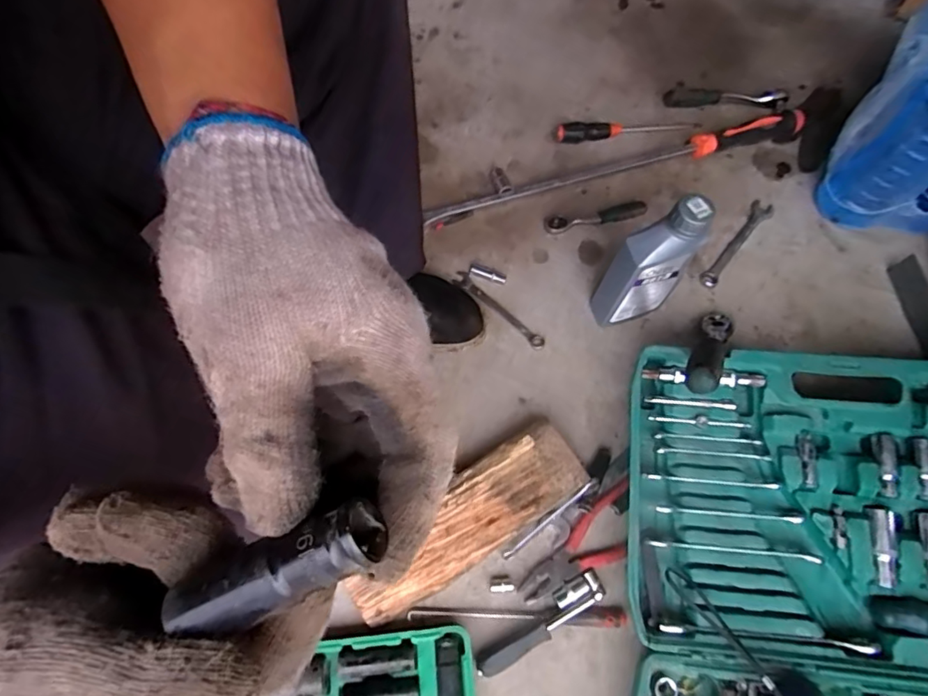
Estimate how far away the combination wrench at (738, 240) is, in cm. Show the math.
Edges: (765, 205), (706, 287)
True size across the view ≈ 15.0 cm
Apparent size = √((765 − 706)² + (287 − 205)²) = 101 px
Focal length ≈ 540 px
Distance from the camera = focal length × true size ÷ apparent size = 540 × 15.0 ÷ 101 = 80.2 cm
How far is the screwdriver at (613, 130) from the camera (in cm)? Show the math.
Edges: (554, 129), (696, 128)
True size across the view ≈ 22.4 cm
Apparent size = √((696 − 554)² + (129 − 128)²) = 142 px
Distance from the camera = focal length × true size ÷ apparent size = 540 × 22.4 ÷ 142 = 85.2 cm
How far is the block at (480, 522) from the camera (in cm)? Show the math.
Edges: (352, 603), (568, 444)
True size across the view ≈ 30.0 cm
Apparent size = √((568 − 352)² + (603 − 444)²) = 268 px
Distance from the camera = focal length × true size ÷ apparent size = 540 × 30.0 ÷ 268 = 60.4 cm
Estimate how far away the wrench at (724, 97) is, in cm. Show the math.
Edges: (662, 96), (788, 100)
True size across the view ≈ 20.9 cm
Apparent size = √((788 − 662)² + (100 − 96)²) = 126 px
Distance from the camera = focal length × true size ÷ apparent size = 540 × 20.9 ÷ 126 = 89.6 cm
